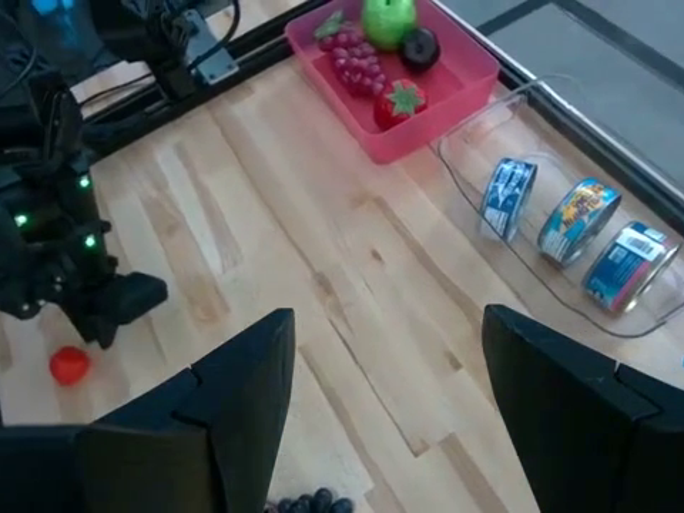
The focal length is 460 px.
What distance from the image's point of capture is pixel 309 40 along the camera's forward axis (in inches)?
25.96

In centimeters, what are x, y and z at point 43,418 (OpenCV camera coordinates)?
(-32.4, 17.6, 50.9)

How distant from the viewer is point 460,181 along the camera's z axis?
21.83 inches

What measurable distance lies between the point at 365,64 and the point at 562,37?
1.54 meters

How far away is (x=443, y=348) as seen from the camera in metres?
0.47

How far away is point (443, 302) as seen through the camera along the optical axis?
0.49 metres

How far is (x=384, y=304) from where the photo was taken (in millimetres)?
501

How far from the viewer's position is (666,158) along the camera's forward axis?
145.5 centimetres

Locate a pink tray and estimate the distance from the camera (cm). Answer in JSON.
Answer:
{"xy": [451, 70], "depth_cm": 62.9}

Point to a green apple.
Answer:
(388, 19)

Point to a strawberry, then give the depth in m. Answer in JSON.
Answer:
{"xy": [399, 101], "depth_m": 0.550}

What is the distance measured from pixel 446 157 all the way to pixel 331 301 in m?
0.23

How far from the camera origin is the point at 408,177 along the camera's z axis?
57.0 centimetres

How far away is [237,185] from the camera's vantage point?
61.2 cm

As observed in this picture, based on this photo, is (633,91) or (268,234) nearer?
(268,234)

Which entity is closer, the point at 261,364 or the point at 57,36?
the point at 261,364

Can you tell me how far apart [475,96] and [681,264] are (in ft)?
0.95

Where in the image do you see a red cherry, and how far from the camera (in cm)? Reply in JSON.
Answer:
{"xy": [70, 366], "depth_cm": 51.1}

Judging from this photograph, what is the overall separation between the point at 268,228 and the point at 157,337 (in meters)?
0.18

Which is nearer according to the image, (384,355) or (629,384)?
(629,384)

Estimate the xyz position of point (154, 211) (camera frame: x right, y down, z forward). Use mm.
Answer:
(-246, -59, 617)
